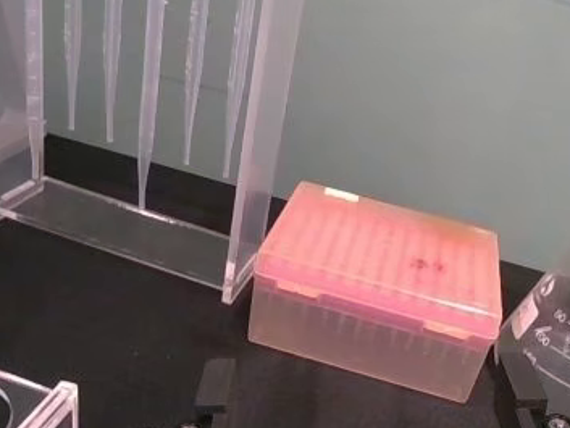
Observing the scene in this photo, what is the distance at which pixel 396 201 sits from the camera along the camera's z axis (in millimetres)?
759

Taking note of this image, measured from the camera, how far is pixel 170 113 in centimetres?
79.5

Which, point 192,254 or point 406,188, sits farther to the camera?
point 406,188

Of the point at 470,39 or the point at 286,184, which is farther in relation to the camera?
the point at 286,184

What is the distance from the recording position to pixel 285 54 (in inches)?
12.02

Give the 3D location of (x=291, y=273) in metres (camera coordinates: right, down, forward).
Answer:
(0.003, 0.028, 0.299)

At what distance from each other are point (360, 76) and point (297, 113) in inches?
3.44

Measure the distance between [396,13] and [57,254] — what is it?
452mm

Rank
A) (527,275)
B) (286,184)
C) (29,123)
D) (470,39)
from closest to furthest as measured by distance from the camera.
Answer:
1. (29,123)
2. (527,275)
3. (470,39)
4. (286,184)

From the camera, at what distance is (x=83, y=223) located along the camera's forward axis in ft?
1.24

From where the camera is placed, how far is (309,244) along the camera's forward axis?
0.31m

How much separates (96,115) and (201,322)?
56.4 cm

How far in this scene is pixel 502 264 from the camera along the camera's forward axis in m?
0.43

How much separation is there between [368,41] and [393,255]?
42.5 cm

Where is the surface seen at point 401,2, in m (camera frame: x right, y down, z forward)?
(0.122, -0.223, 0.652)

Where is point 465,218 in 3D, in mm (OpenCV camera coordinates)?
(216, 6, 749)

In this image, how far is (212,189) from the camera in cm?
44.9

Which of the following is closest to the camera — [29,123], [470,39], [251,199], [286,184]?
[251,199]

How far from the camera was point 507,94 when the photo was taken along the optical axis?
67.0cm

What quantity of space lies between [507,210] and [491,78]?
0.16 metres

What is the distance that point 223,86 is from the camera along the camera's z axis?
739 millimetres

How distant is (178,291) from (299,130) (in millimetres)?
434

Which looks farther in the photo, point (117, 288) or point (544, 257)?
point (544, 257)
